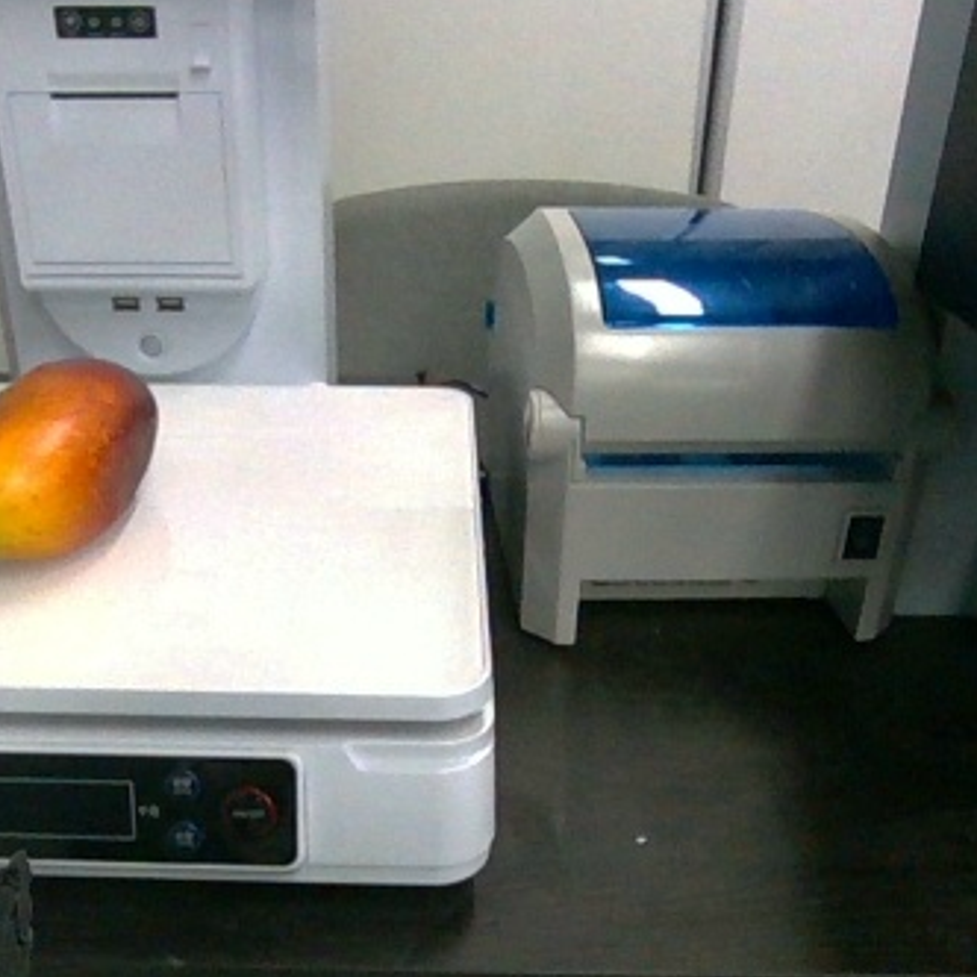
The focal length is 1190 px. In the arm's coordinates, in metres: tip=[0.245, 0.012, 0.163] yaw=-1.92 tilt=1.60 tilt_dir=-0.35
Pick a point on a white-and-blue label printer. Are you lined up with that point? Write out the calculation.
White-and-blue label printer: at (710, 398)
Spot straight below the gripper: below the image
Offset right in the image ≈ 0.117 m
Offset up in the image ≈ 0.403 m
Image right, in the arm's axes = (cos(yaw), sin(yaw)) = (cos(-1.92), sin(-1.92)) = (-0.342, -0.940)
Image up, in the arm's axes = (-sin(yaw), cos(yaw)) = (0.940, -0.342)
Move = offset right × image right + offset up × image up = 0.117 × (-0.342, -0.940) + 0.403 × (0.940, -0.342) = (0.339, -0.248) m
Target = tip + move = (0.245, 0.012) + (0.339, -0.248) = (0.584, -0.236) m
Distance to move = √(0.339² + (-0.248)²) = 0.420 m
Lined up (within 0.02 m)? 0.420 ≥ 0.02, so no
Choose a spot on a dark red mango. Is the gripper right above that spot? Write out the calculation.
Dark red mango: at (48, 460)
Spot straight below the gripper: below the image
Offset right in the image ≈ -0.132 m
Offset up in the image ≈ 0.306 m
Image right, in the arm's axes = (cos(yaw), sin(yaw)) = (cos(-1.92), sin(-1.92)) = (-0.342, -0.940)
Image up, in the arm's axes = (-sin(yaw), cos(yaw)) = (0.940, -0.342)
Move = offset right × image right + offset up × image up = -0.132 × (-0.342, -0.940) + 0.306 × (0.940, -0.342) = (0.333, 0.019) m
Target = tip + move = (0.245, 0.012) + (0.333, 0.019) = (0.578, 0.031) m
Distance to move = √(0.333² + 0.019²) = 0.334 m
Lined up (within 0.02 m)? 0.334 ≥ 0.02, so no
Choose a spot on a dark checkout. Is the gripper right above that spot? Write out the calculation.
Dark checkout: at (754, 784)
Spot straight below the gripper: below the image
Offset right in the image ≈ 0.130 m
Offset up in the image ≈ 0.305 m
Image right, in the arm's axes = (cos(yaw), sin(yaw)) = (cos(-1.92), sin(-1.92)) = (-0.342, -0.940)
Image up, in the arm's axes = (-sin(yaw), cos(yaw)) = (0.940, -0.342)
Move = offset right × image right + offset up × image up = 0.130 × (-0.342, -0.940) + 0.305 × (0.940, -0.342) = (0.242, -0.227) m
Target = tip + move = (0.245, 0.012) + (0.242, -0.227) = (0.487, -0.215) m
Distance to move = √(0.242² + (-0.227)²) = 0.332 m
Lined up (within 0.02 m)? 0.332 ≥ 0.02, so no
